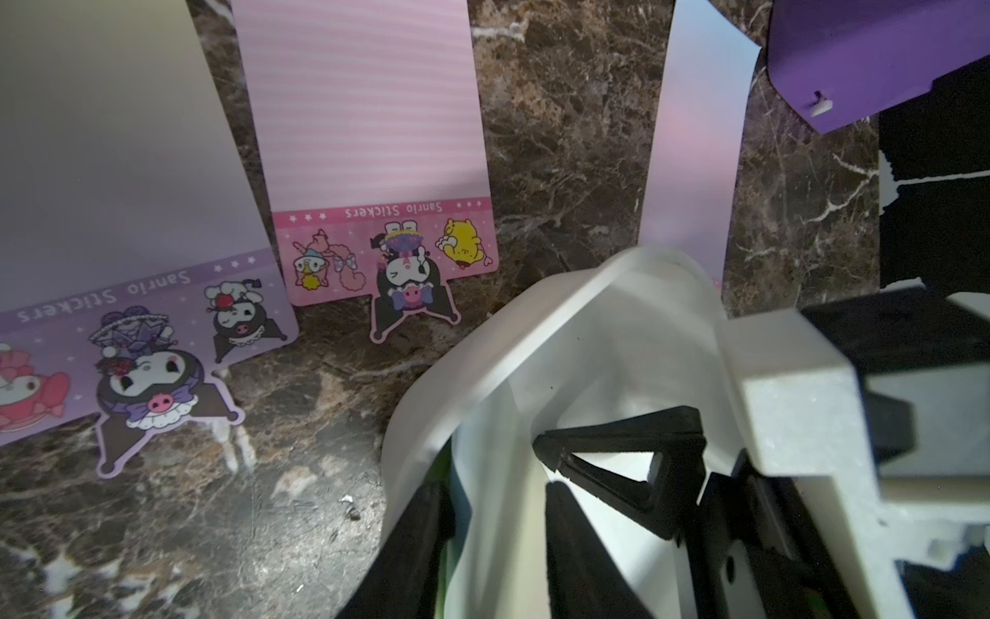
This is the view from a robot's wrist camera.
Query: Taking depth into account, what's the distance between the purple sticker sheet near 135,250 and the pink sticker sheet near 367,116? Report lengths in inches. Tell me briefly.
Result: About 3.6in.
